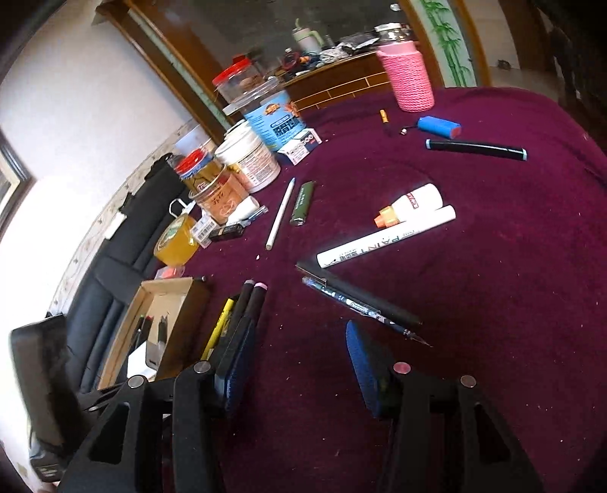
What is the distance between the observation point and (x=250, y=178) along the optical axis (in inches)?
15.49

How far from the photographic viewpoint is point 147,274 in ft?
3.507

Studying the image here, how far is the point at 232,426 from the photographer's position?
0.566ft

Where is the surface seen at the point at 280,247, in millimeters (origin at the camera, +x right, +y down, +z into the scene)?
(-24, -17, 289)

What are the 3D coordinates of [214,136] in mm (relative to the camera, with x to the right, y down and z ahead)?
(-633, -918, 1458)

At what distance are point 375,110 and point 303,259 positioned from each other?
38.7 cm

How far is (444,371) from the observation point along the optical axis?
125 mm

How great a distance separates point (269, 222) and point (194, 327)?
0.182m

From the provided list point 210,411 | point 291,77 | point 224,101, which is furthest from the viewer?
point 224,101

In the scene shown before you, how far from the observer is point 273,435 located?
15.3 cm

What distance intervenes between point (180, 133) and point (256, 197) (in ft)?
5.299

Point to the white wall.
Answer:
(76, 94)

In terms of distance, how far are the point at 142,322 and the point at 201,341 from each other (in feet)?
0.577

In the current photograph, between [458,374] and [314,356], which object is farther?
[314,356]

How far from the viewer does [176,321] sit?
9.69 inches

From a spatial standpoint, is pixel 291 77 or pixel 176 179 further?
pixel 176 179

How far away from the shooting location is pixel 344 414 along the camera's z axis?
14.2cm

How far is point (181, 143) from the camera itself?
40.7cm
